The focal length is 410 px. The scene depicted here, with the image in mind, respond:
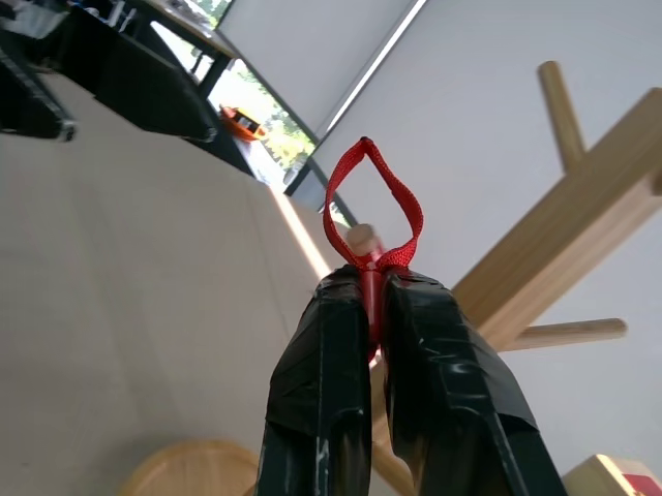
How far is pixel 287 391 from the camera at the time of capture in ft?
0.208

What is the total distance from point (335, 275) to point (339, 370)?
3.3 centimetres

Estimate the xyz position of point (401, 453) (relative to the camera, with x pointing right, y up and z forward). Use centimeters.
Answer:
(1.3, -3.6, 7.2)

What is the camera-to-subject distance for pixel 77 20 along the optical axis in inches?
5.54

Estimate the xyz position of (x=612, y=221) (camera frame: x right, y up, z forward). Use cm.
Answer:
(8.3, 0.8, 11.7)

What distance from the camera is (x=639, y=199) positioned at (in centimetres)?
11.5

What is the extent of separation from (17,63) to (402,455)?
125 mm

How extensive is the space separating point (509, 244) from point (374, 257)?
56mm

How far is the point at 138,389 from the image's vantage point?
0.825ft

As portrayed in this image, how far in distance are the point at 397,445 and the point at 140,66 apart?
0.144 m

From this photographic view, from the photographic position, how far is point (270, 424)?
0.061 m

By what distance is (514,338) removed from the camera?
0.446 ft

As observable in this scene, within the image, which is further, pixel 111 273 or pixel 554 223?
pixel 111 273

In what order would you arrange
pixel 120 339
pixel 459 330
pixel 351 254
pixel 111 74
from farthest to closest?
pixel 120 339 > pixel 111 74 > pixel 351 254 > pixel 459 330

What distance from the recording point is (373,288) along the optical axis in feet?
0.292

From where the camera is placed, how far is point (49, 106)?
10.0cm

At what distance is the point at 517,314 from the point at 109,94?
6.19 inches

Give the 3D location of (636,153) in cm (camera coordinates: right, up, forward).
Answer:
(9.0, 2.7, 11.7)

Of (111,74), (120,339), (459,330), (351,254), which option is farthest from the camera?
(120,339)

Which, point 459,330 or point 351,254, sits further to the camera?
point 351,254

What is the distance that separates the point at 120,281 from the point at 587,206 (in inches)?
12.14

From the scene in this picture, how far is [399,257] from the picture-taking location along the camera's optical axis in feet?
0.329

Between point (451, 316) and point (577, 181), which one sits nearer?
point (451, 316)
